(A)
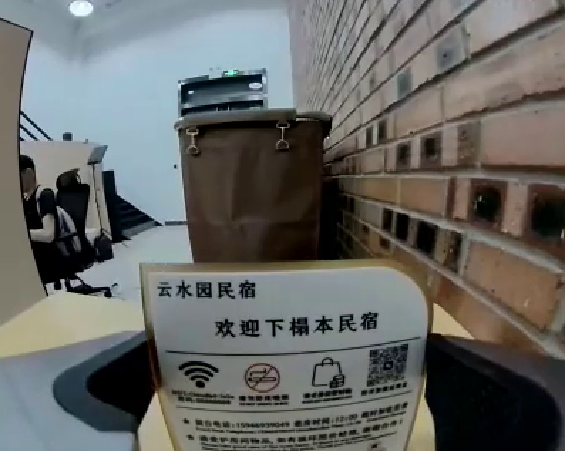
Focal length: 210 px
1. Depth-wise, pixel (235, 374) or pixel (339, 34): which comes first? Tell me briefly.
pixel (235, 374)
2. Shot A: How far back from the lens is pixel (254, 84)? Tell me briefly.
3779 mm, roughly.
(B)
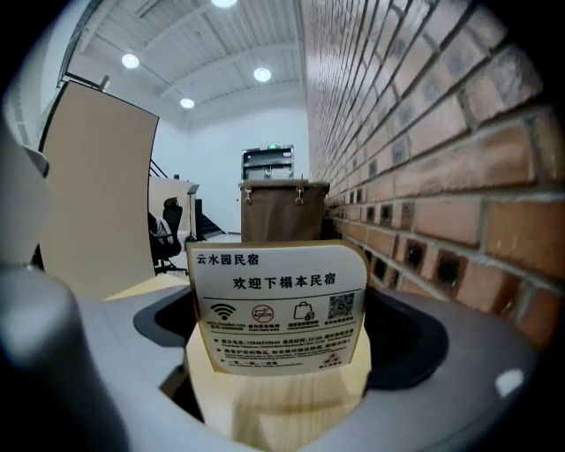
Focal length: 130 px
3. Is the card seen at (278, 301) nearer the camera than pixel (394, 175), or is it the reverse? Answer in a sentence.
It's the card seen at (278, 301).
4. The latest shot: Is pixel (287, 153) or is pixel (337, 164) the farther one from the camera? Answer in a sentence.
I'd go with pixel (287, 153).
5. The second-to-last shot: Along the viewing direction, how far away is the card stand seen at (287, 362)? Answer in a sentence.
The depth is 68 mm.
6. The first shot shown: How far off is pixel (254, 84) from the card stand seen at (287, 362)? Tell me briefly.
Around 4686 mm, point to point.
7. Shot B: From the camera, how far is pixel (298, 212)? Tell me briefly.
538 mm.
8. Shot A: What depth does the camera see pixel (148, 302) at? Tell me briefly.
About 71 mm.
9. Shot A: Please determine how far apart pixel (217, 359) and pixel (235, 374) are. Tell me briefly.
9 mm or so.
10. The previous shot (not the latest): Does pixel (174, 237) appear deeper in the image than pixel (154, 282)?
Yes.
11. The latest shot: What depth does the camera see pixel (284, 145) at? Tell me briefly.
Close to 4032 mm.
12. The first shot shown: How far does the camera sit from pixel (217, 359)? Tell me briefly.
68 mm.
